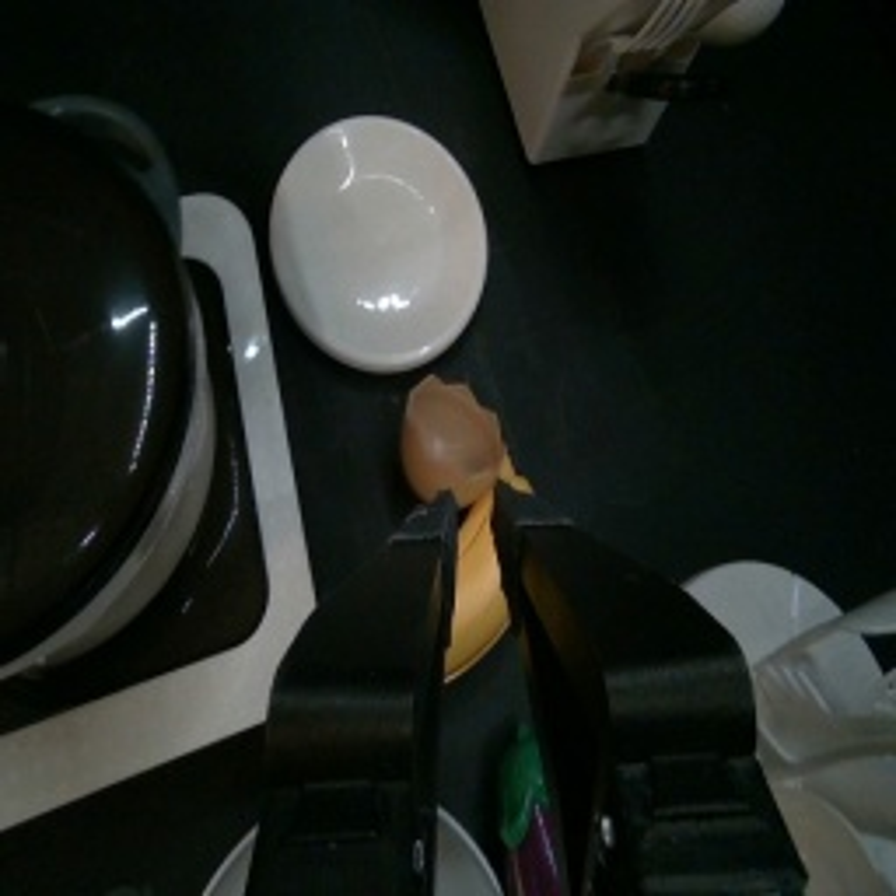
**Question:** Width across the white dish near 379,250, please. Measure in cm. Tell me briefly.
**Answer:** The real-world width of the white dish near 379,250 is close to 9.7 centimeters.

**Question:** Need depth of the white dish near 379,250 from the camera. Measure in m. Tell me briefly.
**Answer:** The white dish near 379,250 is at a depth of 0.254 meters.

